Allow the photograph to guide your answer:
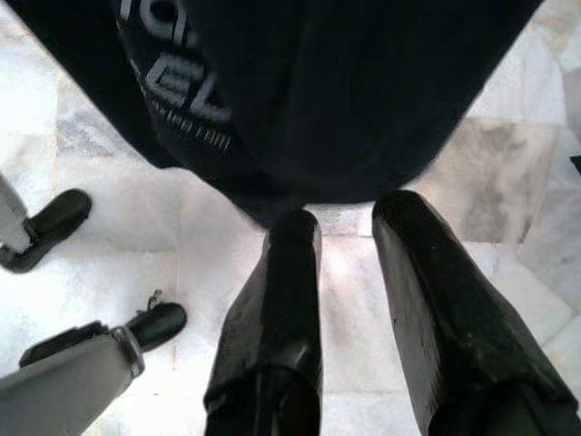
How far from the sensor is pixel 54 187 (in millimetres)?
724

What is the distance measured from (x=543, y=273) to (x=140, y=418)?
0.943 m

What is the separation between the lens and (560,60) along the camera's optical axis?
3.202 ft

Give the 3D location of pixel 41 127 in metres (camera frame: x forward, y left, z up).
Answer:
(0.744, 0.510, 0.177)

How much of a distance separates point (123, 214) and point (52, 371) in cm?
49.4

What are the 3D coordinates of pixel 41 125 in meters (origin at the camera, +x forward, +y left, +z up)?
(0.744, 0.511, 0.181)

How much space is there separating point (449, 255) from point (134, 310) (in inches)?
29.47

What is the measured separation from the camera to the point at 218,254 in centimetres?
76.4

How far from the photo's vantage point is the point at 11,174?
718mm

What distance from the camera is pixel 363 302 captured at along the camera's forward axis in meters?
0.800

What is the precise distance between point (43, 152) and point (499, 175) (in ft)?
3.378

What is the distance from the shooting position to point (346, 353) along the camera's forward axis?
78.1cm

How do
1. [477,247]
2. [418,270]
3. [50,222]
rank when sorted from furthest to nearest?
1. [477,247]
2. [50,222]
3. [418,270]

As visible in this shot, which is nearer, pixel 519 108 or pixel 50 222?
pixel 50 222

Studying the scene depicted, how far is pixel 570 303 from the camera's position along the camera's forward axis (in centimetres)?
86.5

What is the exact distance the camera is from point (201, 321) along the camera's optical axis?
730 mm

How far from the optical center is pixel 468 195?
2.863 ft

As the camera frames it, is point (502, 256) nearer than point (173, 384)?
No

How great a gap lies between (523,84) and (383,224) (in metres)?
1.095

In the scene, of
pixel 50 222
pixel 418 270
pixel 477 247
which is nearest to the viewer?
pixel 418 270

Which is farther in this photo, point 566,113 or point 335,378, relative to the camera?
point 566,113

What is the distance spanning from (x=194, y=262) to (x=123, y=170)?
0.801ft

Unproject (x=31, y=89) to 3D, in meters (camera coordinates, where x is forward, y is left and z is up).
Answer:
(0.756, 0.539, 0.260)
